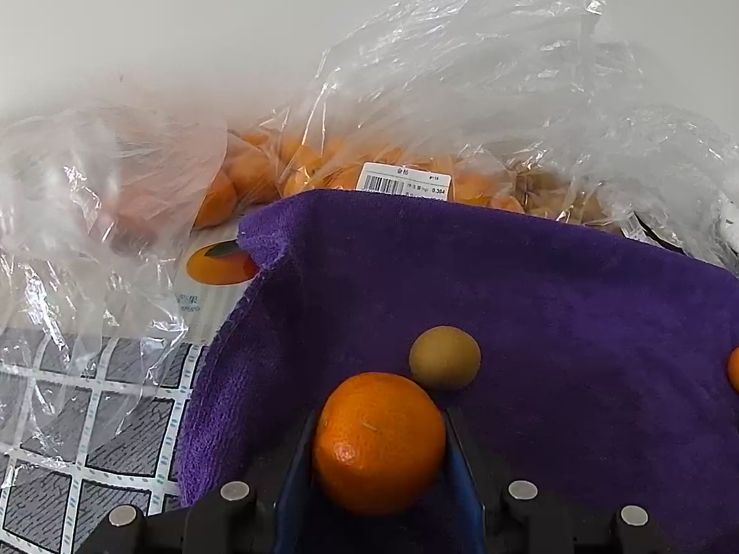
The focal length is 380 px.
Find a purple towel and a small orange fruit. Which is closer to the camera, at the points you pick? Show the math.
Purple towel: pixel (603, 395), depth ≈ 15.8 cm
Small orange fruit: pixel (381, 432), depth ≈ 9.6 cm
Compare the depths: 9.6 < 15.8
Answer: small orange fruit
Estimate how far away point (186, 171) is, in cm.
18.0
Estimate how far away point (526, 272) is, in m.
0.205
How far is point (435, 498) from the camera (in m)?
0.121
